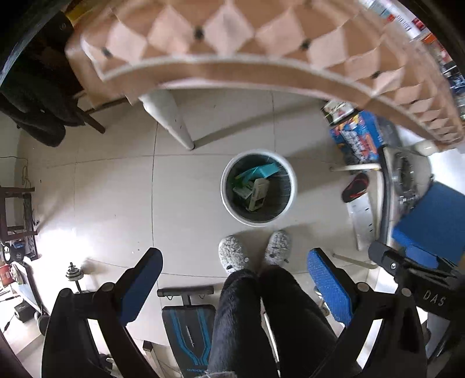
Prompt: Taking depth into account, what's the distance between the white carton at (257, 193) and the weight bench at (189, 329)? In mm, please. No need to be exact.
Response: 729 millimeters

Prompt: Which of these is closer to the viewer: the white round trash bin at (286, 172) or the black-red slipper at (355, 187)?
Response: the white round trash bin

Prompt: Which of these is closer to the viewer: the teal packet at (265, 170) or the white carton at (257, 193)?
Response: the teal packet

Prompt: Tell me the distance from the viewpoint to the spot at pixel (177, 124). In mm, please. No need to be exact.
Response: 467 millimeters

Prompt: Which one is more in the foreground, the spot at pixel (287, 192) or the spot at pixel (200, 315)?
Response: the spot at pixel (287, 192)

